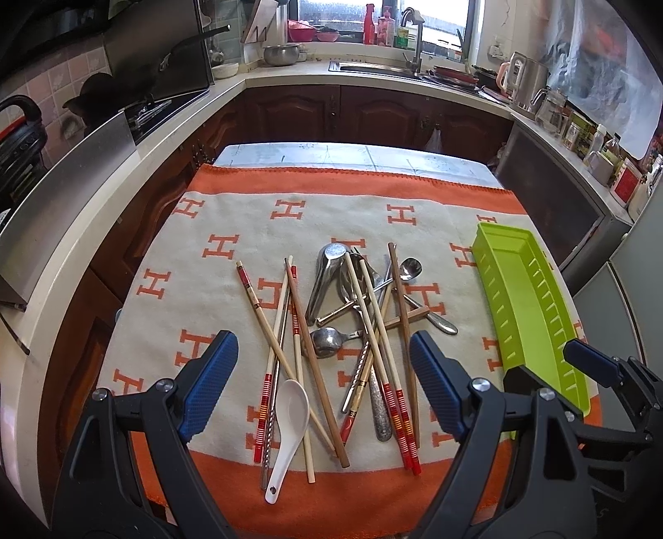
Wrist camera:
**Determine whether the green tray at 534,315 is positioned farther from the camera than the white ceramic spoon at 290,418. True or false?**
true

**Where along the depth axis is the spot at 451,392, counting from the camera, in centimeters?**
7.2 cm or so.

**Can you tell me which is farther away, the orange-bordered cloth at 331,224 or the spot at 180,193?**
Looks like the spot at 180,193.

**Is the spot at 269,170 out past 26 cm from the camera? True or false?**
true

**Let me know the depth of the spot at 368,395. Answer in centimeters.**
The camera is 21.5 cm from the spot at 368,395.

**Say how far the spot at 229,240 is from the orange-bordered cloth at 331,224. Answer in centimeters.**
About 14.5 cm.

